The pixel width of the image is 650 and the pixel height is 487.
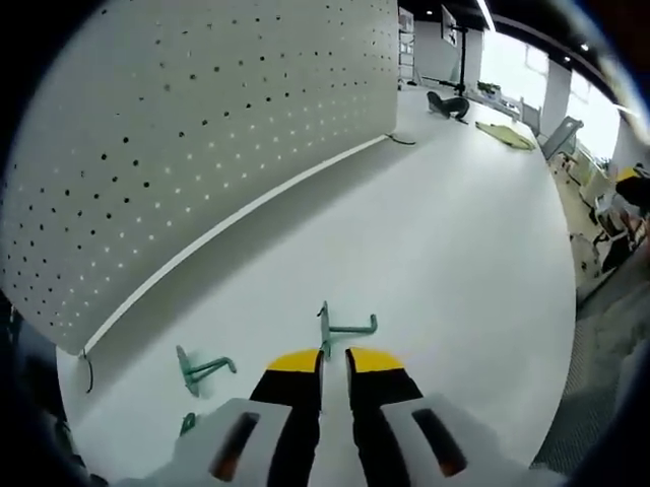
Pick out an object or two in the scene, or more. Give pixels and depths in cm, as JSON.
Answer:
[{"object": "pegboard", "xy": [193, 131], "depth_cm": 15.1}, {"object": "green hook", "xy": [344, 327], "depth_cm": 15.1}, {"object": "white bench", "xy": [457, 264], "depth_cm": 18.6}]

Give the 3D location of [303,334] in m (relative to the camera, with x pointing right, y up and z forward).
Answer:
(-0.021, -0.066, 0.154)

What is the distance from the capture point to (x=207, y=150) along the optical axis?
0.572 ft

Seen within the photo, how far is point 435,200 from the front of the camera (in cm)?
25.2

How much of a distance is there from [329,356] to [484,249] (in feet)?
0.647

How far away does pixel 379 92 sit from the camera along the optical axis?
1.000 feet

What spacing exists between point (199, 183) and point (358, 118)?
265 millimetres

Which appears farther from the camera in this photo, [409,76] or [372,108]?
[409,76]

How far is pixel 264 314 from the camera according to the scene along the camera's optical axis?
16.7cm

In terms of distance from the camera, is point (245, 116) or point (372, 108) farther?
point (372, 108)

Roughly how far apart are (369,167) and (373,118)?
0.119 meters

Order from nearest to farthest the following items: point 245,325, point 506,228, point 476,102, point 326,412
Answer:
1. point 326,412
2. point 245,325
3. point 506,228
4. point 476,102

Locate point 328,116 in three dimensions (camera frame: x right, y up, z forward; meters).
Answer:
(-0.002, 0.188, 0.263)

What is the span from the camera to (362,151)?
1.146ft

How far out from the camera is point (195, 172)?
17.7 centimetres

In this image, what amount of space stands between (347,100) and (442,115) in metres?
0.537

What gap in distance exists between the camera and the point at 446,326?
5.81 inches

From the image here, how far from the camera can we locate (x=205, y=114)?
5.89 inches
